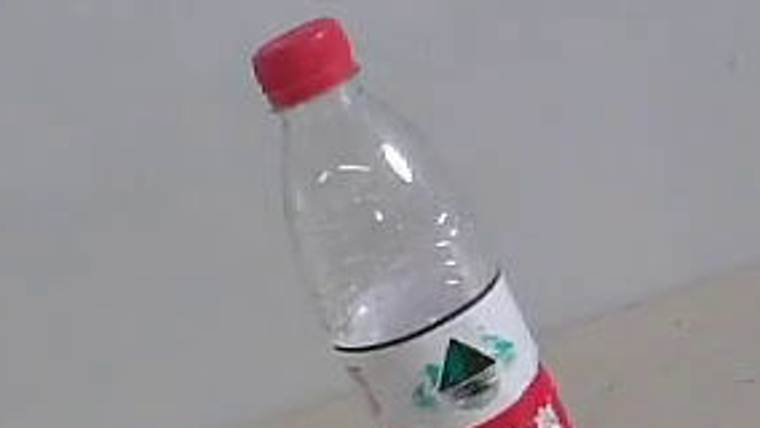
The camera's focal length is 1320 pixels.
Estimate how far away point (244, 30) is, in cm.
64.5
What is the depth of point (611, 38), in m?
0.603
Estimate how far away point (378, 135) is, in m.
0.440
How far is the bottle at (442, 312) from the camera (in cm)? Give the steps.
Real size ≈ 6.2 cm
Edges: (339, 359), (505, 284)
Size in the image = √((505 − 339)² + (359 − 284)²) = 182 px
Depth = focal length × real size / size in the image = 1320 × 6.2 / 182 = 45.0 cm
